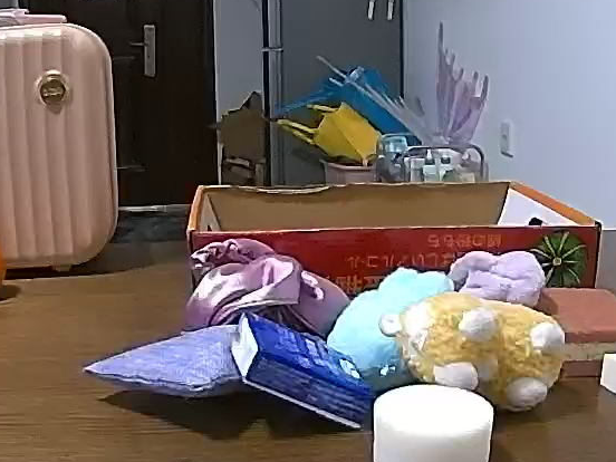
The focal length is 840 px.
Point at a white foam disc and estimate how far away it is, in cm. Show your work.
Pixel: (433, 435)
Opposite edges: (373, 436), (491, 436)
Span in the image = 491 − 373 = 118 px
Real span ≈ 5.8 cm
Depth = focal length × real span ÷ span in the image = 840 × 5.8 ÷ 118 = 41.3 cm
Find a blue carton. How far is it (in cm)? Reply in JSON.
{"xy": [302, 379], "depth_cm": 44.0}
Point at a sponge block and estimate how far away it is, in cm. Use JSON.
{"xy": [597, 319], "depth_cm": 52.9}
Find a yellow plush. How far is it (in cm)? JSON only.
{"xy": [481, 346], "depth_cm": 43.7}
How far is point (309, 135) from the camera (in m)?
3.054
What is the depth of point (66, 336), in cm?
62.2
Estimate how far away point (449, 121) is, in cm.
272.6
